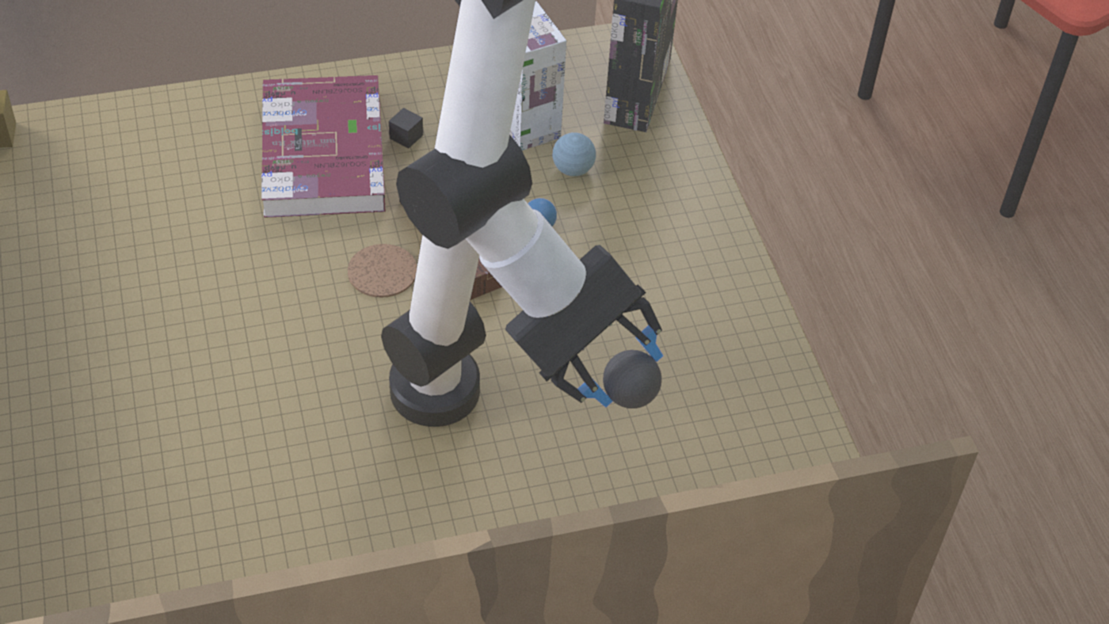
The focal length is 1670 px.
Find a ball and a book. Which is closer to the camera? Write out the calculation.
Ball: pixel (632, 378), depth ≈ 157.9 cm
Book: pixel (322, 146), depth ≈ 216.4 cm
Compare the depths: 157.9 < 216.4
Closer: ball
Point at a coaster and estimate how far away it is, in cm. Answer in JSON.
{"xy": [382, 270], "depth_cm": 206.8}
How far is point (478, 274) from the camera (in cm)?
202.5
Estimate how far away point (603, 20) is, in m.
3.37
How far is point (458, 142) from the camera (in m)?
1.41
